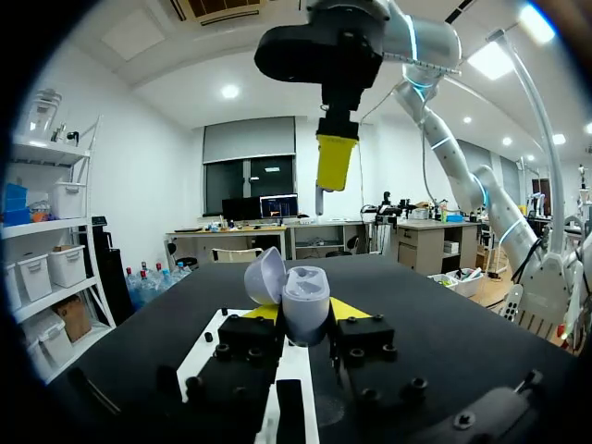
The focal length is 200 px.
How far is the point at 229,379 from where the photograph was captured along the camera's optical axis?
4.9 cm

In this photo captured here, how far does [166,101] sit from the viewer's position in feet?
5.567

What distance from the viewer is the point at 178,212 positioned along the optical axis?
100.98 inches

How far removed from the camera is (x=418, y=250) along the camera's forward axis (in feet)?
5.151

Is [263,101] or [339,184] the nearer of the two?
[339,184]

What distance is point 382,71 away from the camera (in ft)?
5.236

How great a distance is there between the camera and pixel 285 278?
112mm

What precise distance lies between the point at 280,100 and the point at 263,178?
1.290m

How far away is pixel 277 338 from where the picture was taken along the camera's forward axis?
0.269ft

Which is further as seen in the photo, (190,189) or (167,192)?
(190,189)

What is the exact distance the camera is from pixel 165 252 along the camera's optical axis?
2.168 metres

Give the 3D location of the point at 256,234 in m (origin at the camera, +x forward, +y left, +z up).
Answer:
(2.153, 0.545, -0.096)

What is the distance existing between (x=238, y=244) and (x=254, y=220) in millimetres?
468

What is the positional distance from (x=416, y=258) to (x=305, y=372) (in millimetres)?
1755

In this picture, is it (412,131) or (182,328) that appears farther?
(412,131)

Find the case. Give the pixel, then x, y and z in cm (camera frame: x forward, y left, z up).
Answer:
(304, 298), at (9.3, 0.0, -3.6)

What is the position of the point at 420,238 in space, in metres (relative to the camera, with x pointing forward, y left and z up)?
(1.566, -1.060, -0.112)

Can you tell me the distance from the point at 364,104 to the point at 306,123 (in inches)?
40.12
